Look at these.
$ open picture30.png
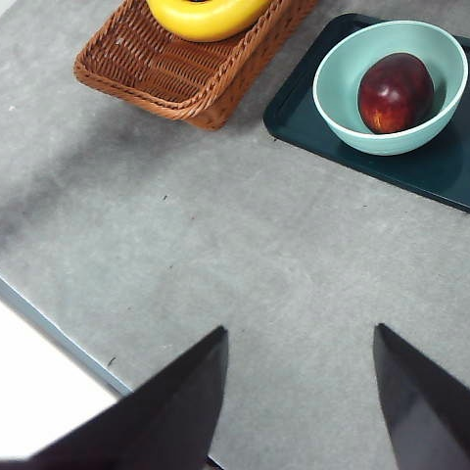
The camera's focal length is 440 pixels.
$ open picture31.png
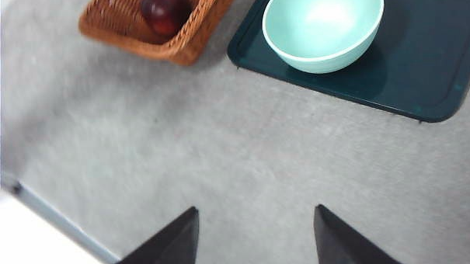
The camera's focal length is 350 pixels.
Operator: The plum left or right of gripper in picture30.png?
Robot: Right.
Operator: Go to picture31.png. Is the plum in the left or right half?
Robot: Left.
